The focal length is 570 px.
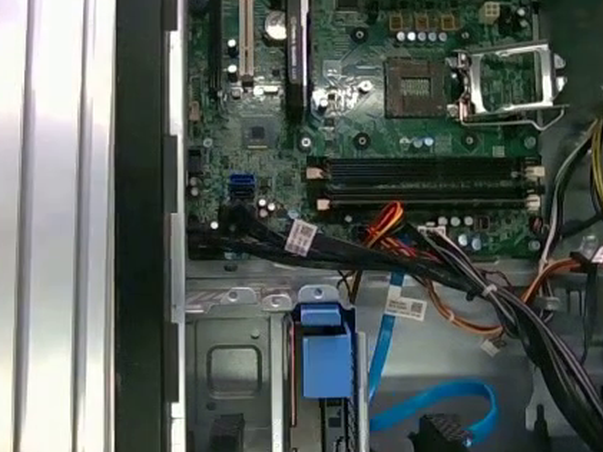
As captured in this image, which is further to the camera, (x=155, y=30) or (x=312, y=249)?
(x=312, y=249)

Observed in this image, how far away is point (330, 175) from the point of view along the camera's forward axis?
1.243 feet

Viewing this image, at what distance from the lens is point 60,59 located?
0.405 m

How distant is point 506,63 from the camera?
1.307 ft

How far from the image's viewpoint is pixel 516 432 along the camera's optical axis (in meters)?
0.404

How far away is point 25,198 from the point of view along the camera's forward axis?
39.8 cm

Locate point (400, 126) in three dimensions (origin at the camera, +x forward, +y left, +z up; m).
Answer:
(0.393, -0.068, 0.069)

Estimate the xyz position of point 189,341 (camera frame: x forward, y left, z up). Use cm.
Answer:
(39.2, 7.7, -7.9)

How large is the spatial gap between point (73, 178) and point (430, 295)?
10.19 inches

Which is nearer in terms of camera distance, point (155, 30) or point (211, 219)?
point (155, 30)

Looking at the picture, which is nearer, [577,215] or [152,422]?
[152,422]

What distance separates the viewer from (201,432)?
1.277ft

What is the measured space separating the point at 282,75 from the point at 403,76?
8.3cm

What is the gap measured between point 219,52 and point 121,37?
0.160 meters

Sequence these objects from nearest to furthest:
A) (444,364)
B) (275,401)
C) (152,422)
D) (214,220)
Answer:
(152,422)
(275,401)
(214,220)
(444,364)

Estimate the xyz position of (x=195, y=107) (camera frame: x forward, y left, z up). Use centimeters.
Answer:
(38.2, 7.2, 8.0)

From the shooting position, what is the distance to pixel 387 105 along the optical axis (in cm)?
39.1

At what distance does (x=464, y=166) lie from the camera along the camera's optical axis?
1.270 ft

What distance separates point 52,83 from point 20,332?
0.178 m

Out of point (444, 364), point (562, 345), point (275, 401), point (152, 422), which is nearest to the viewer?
point (152, 422)

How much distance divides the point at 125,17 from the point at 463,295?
28.7 centimetres

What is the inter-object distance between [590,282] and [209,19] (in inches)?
11.43

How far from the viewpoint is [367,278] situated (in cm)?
39.3
